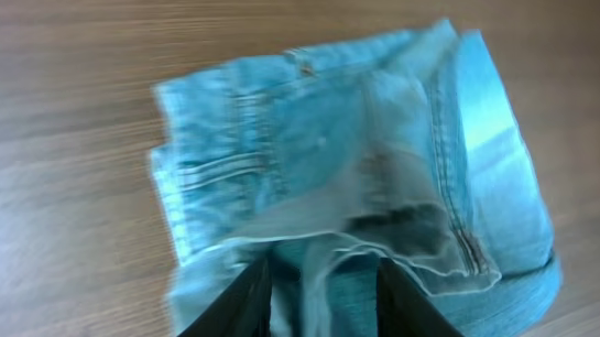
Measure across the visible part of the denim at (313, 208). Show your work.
Physical size ~ 26.5 cm
Edges: (171, 235), (531, 169)
Size in the image = sqrt((531 - 171)**2 + (235 - 169)**2) = 366 px
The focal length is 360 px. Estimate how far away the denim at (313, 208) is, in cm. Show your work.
Distance = focal length * physical size / size in the image = 360 * 26.5 / 366 = 26.1 cm
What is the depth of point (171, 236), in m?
0.22
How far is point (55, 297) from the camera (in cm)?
19.4
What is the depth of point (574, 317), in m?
0.34
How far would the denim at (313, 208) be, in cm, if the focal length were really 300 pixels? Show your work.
Distance = focal length * physical size / size in the image = 300 * 26.5 / 366 = 21.7 cm
